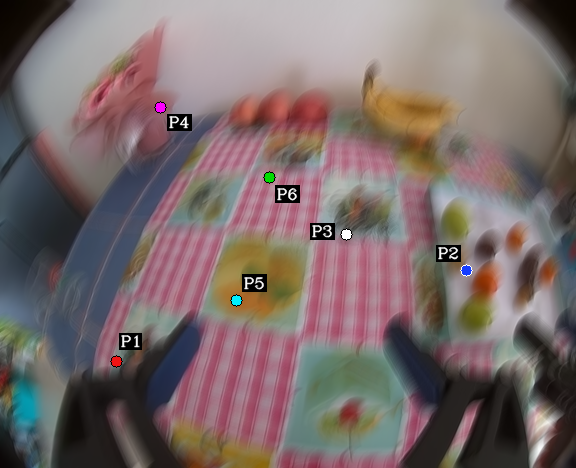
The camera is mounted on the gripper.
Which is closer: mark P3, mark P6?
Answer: Mark P3.
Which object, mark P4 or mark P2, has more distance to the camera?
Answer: Mark P4.
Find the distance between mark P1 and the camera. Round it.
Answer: ~21 cm.
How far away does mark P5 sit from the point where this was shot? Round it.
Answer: ~25 cm.
